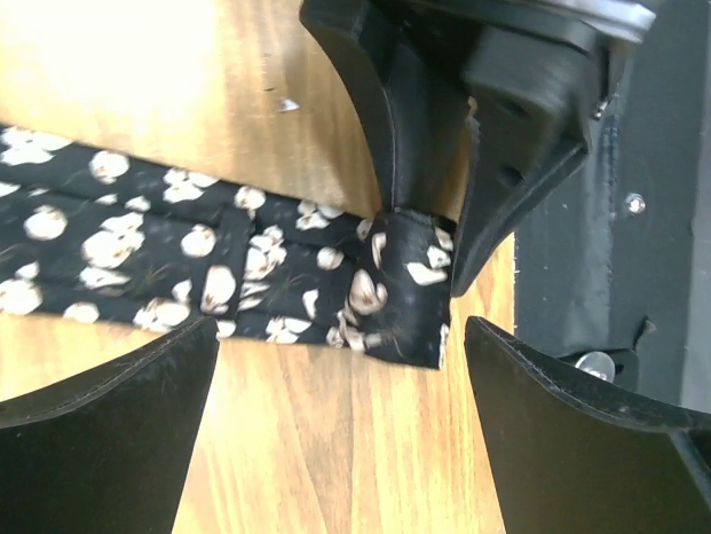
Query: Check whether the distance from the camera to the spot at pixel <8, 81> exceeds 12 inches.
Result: no
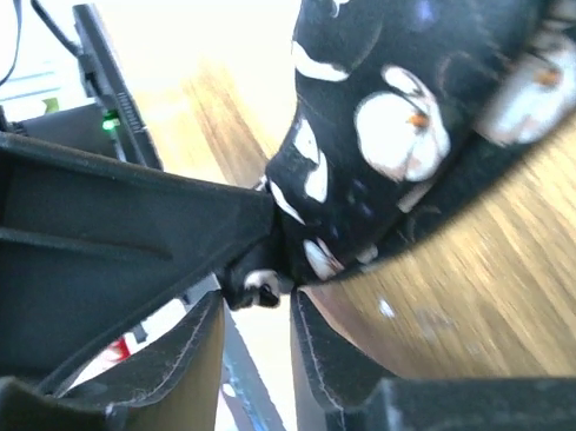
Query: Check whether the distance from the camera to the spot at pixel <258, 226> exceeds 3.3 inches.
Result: yes
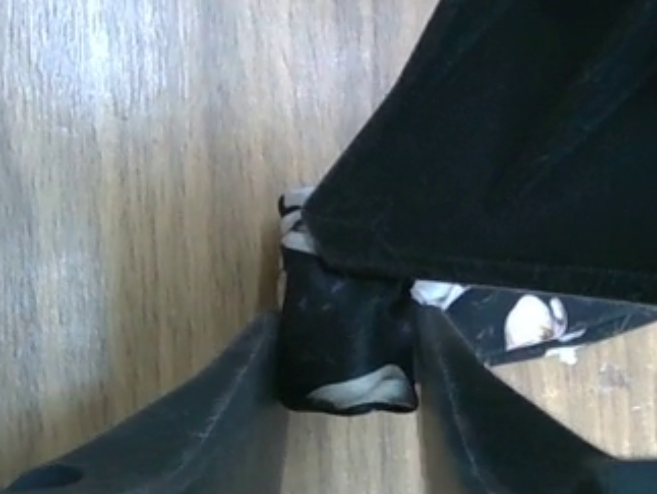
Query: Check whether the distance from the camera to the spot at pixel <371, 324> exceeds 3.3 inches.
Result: yes
